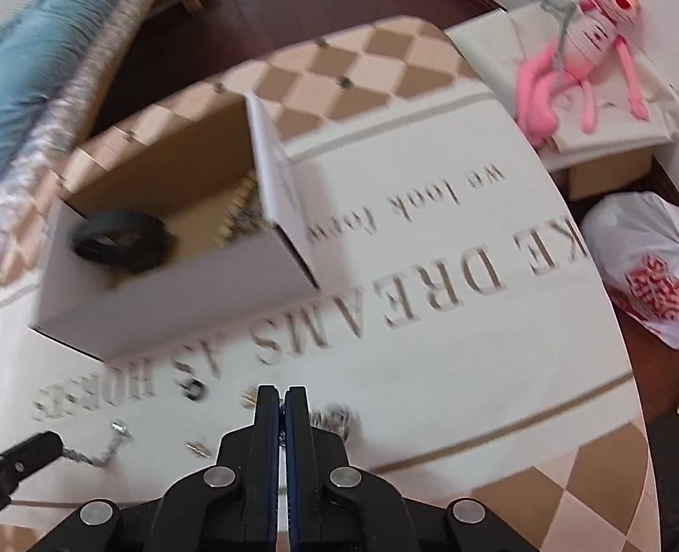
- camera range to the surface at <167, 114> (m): 0.393
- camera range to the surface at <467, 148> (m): 0.263
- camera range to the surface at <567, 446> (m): 0.165
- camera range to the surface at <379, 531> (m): 0.060
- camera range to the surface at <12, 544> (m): 0.193
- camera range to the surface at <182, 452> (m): 0.211
